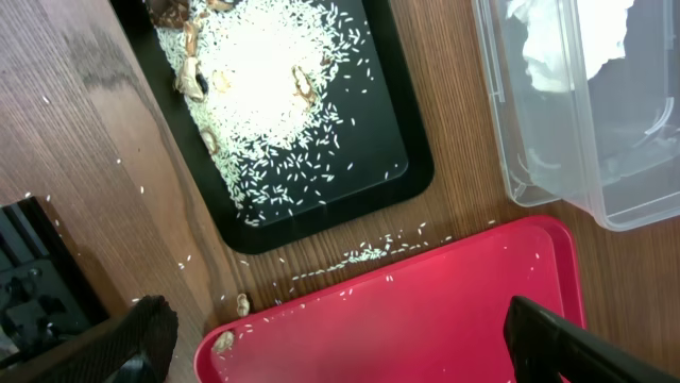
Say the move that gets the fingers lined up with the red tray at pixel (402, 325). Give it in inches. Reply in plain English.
Lining the jaws up with the red tray at pixel (402, 325) requires a translation of 2.6 inches right and 8.7 inches down.

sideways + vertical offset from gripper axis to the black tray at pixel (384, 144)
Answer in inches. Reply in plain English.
To line the gripper up with the black tray at pixel (384, 144) in its own frame, it should move 1.6 inches right and 1.1 inches down.

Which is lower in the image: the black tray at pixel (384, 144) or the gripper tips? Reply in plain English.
The gripper tips are lower in the image.

